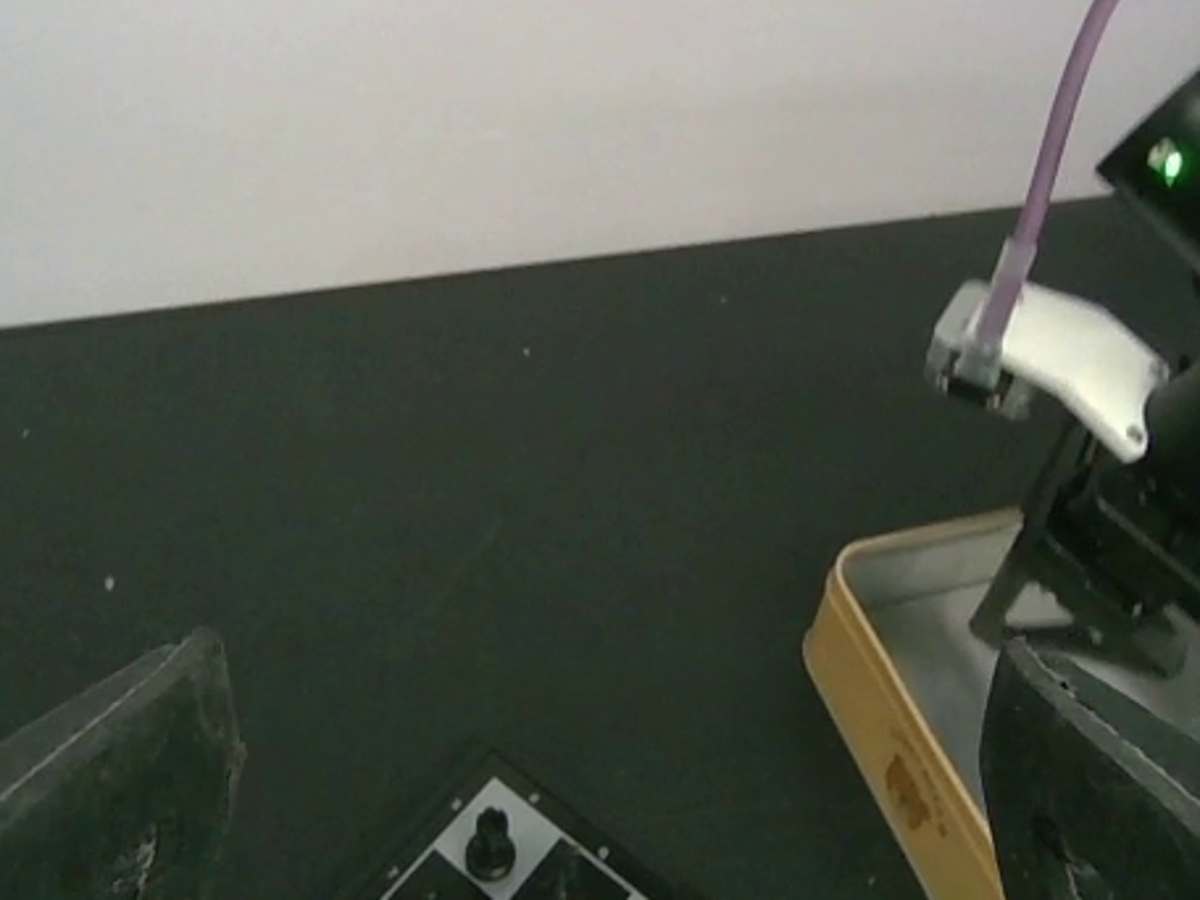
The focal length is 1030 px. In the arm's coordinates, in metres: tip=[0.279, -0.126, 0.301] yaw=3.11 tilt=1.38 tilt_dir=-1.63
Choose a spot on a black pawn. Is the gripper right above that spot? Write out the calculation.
Black pawn: pixel (488, 856)
Spot straight below the gripper: below the image
Offset right in the image ≈ -0.015 m
Offset up in the image ≈ 0.121 m
Image right, in the arm's axes = (cos(yaw), sin(yaw)) = (cos(3.11), sin(3.11)) = (-1.000, 0.032)
Image up, in the arm's axes = (-sin(yaw), cos(yaw)) = (-0.032, -1.000)
Move = offset right × image right + offset up × image up = -0.015 × (-1.000, 0.032) + 0.121 × (-0.032, -1.000) = (0.011, -0.121) m
New position = tip + move = (0.279, -0.126) + (0.011, -0.121) = (0.290, -0.247) m
Distance to move = √(0.011² + (-0.121)²) = 0.121 m
Lined up (within 0.02 m)? 0.121 ≥ 0.02, so no
